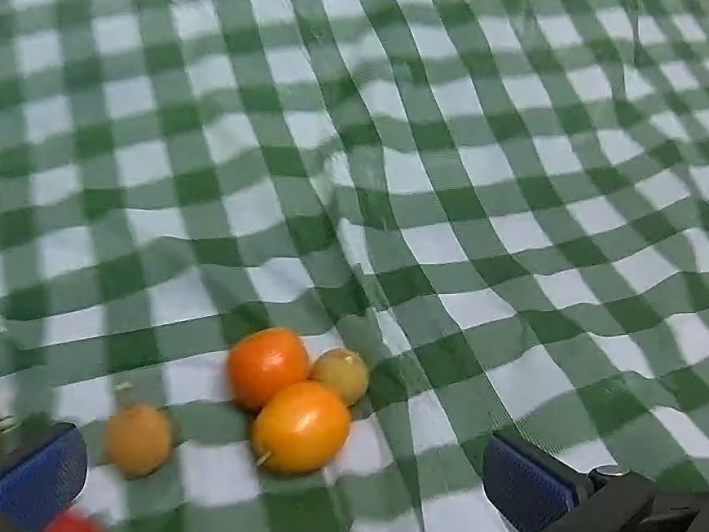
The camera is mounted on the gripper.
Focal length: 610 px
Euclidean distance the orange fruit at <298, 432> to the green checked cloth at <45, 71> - 13.0 inches
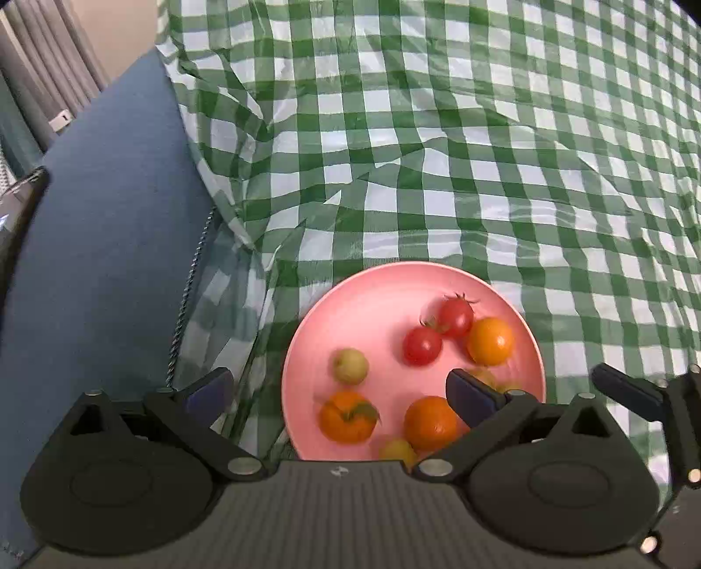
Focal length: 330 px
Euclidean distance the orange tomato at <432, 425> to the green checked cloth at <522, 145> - 13.7 inches
